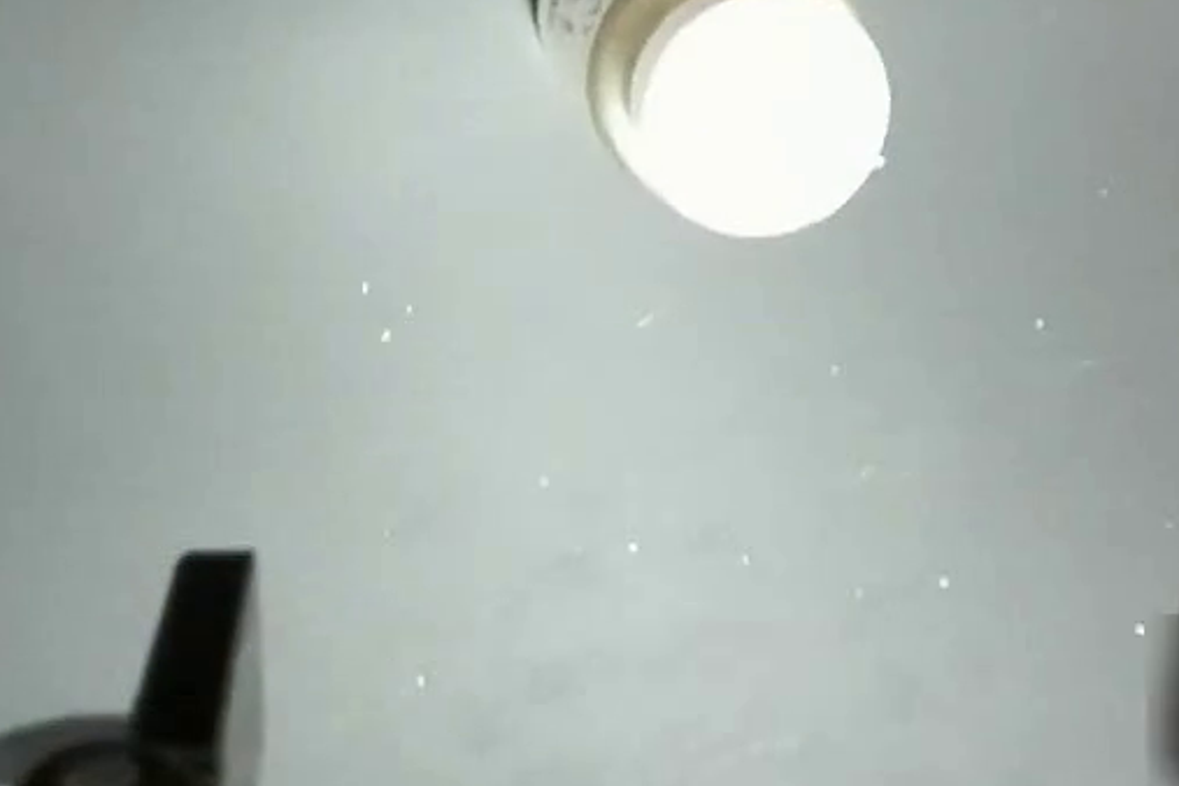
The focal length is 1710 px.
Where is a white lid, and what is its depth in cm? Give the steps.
Position in the image: (745, 133)
Edge pixels: (665, 201), (853, 14)
Apparent span = sqrt((853 - 665)**2 + (201 - 14)**2) = 265 px
True span ~ 4.2 cm
Distance = focal length * true span / apparent span = 1710 * 4.2 / 265 = 27.1 cm
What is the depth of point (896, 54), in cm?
38.9
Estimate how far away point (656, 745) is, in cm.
46.3
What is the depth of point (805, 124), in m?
0.28
